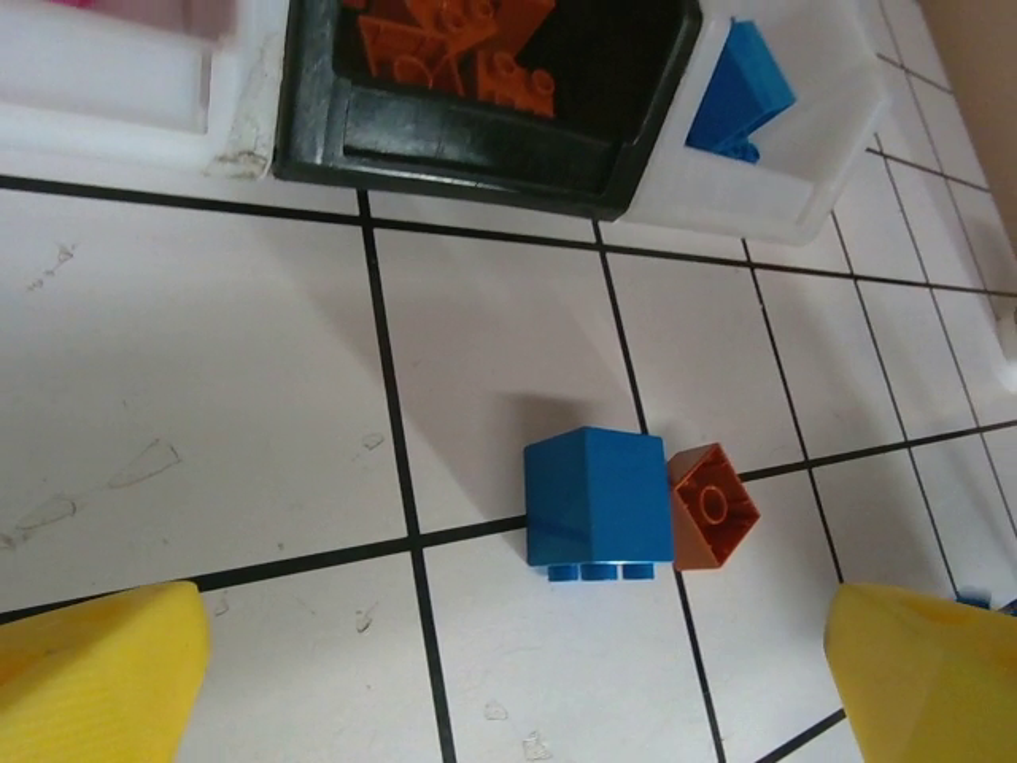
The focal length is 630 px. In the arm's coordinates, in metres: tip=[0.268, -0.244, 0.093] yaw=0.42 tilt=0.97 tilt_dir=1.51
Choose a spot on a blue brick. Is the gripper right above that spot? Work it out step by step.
Blue brick: pixel (593, 493)
Going straight down, the gripper lands at: (328, 617)
Gap right in the image ~ 0.062 m
Gap up in the image ~ 0.033 m
Image right, in the arm's axes = (cos(yaw), sin(yaw)) = (cos(0.42), sin(0.42)) = (0.913, 0.408)
Image up, in the arm's axes = (-sin(yaw), cos(yaw)) = (-0.408, 0.913)
Move = gap right * image right + gap up * image up = 0.062 * (0.913, 0.408) + 0.033 * (-0.408, 0.913) = (0.043, 0.055) m
New position = tip + move = (0.268, -0.244) + (0.043, 0.055) = (0.311, -0.189) m
Length of the move = sqrt(0.043**2 + 0.055**2) = 0.070 m
Lined up (within 0.02 m)? 0.070 >= 0.02, so no
